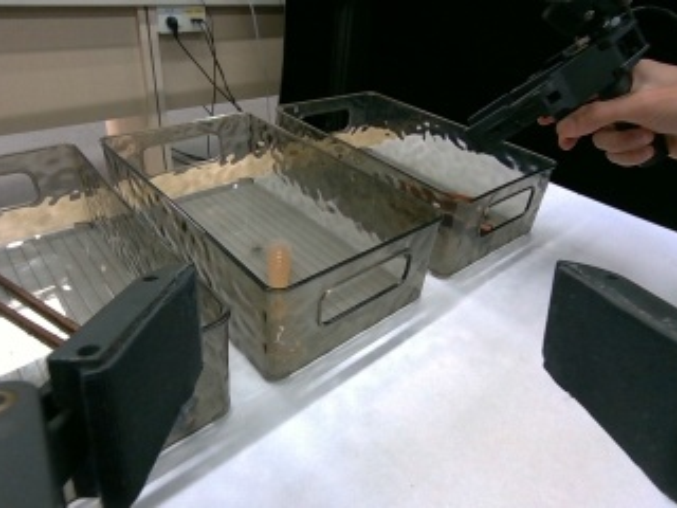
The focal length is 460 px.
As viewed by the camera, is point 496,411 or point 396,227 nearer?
point 496,411

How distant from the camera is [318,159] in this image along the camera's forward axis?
41.9 cm

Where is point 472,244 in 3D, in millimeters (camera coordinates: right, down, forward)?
(116, -8, 396)

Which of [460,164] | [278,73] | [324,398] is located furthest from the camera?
[278,73]

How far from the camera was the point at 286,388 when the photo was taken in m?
0.287

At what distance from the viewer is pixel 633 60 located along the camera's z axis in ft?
1.054

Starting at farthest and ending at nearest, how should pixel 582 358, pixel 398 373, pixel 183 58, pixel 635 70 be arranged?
pixel 183 58 → pixel 635 70 → pixel 398 373 → pixel 582 358

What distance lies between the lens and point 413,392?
293mm

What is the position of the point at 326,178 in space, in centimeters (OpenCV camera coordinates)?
(-1.0, -6.8, 41.9)

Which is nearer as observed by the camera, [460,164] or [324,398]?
[324,398]

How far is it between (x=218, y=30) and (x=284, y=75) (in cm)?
26.9

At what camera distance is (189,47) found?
1.534m

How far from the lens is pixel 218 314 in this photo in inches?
9.33

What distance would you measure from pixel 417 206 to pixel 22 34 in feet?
4.581

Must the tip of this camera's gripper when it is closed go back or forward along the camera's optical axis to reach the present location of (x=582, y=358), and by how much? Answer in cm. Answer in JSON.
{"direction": "back", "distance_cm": 2.7}

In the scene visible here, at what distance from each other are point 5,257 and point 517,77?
1086mm

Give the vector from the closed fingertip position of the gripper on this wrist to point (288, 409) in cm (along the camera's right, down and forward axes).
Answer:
(-3.9, 8.5, 16.1)

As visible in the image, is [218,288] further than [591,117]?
No

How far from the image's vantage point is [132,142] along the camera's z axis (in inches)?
16.14

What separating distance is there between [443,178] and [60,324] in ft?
1.361

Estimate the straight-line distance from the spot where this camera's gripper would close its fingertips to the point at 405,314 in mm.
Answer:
247

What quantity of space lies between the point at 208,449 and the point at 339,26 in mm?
1314

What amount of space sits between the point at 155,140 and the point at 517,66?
0.933 metres

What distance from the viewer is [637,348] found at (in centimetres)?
7.4

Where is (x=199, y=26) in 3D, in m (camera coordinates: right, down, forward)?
(-0.463, -0.761, 1.529)

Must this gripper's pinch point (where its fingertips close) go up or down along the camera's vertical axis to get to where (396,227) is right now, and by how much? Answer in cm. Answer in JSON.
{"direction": "up", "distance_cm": 2.9}

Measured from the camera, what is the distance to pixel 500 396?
11.63 inches
